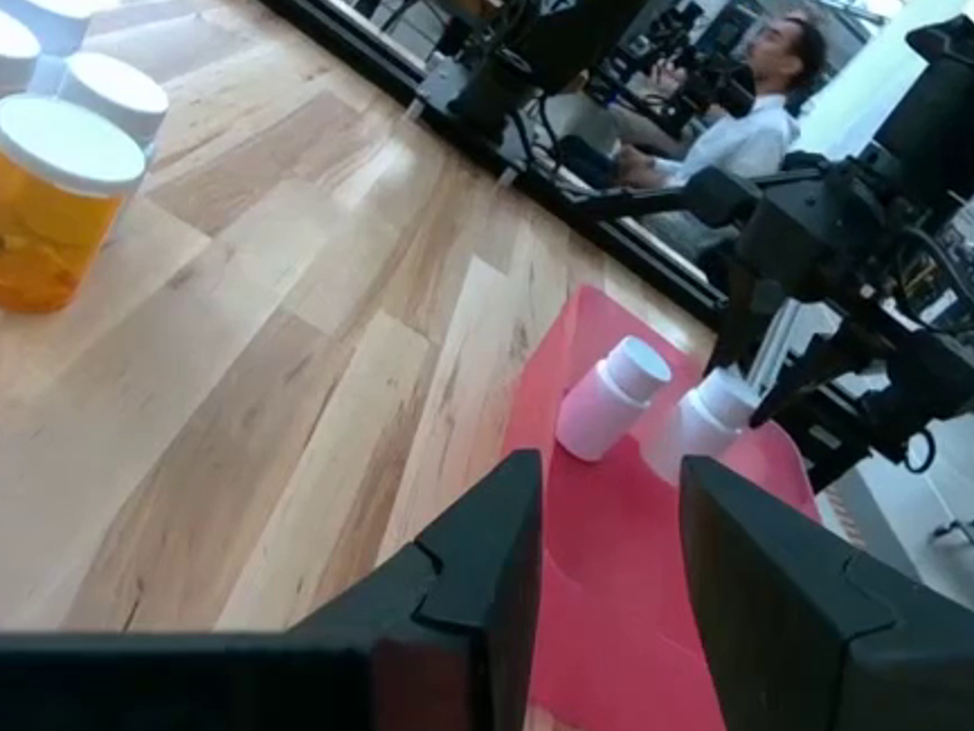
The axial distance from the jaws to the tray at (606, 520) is 26 cm.
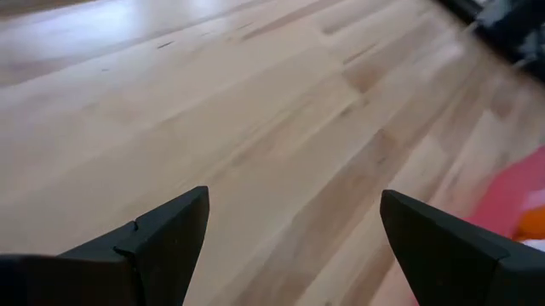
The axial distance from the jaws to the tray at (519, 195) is 12 cm.
